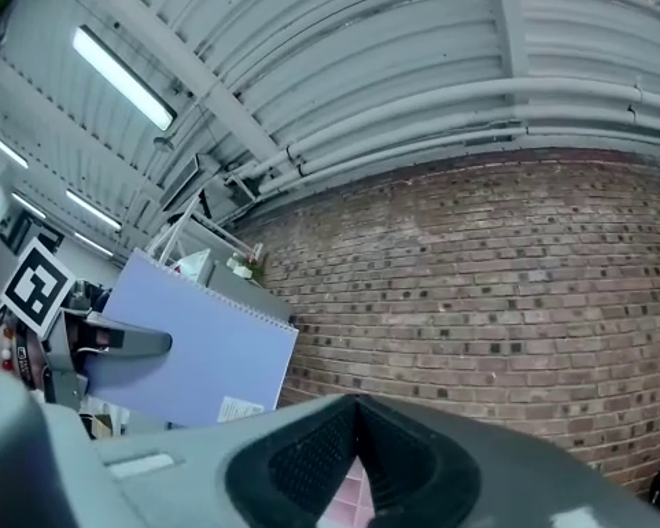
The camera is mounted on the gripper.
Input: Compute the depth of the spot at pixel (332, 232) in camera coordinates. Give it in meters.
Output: It's roughly 1.396 m from the lens.
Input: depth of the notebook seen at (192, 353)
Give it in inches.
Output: About 9.0 in from the camera.
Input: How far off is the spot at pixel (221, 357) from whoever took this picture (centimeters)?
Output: Maybe 24.3 cm.
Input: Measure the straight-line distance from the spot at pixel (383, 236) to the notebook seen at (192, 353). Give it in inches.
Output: About 42.2 in, straight-line.
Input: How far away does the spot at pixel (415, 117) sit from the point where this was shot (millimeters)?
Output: The spot at pixel (415, 117) sits about 1176 mm away.
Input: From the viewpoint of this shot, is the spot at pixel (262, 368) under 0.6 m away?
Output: Yes.
